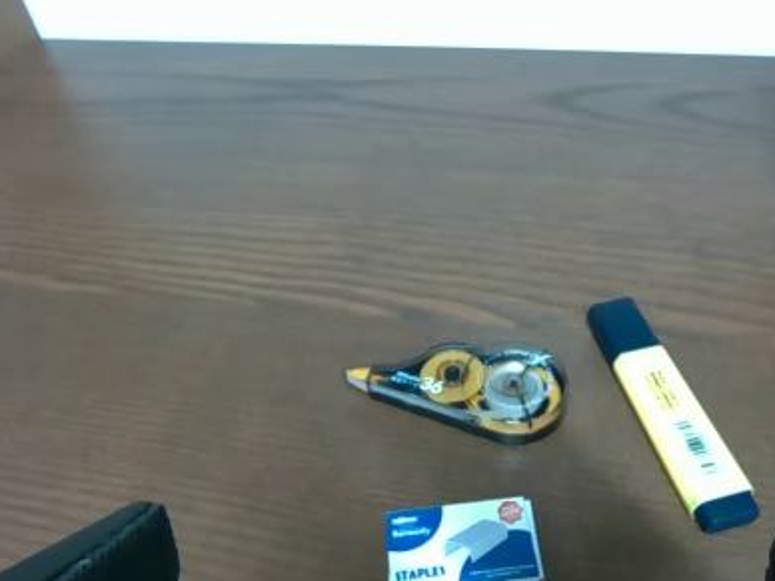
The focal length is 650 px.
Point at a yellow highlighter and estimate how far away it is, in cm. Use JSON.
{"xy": [698, 462], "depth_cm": 24.6}
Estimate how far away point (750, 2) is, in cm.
52.5
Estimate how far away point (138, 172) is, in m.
0.443
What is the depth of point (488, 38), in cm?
57.6
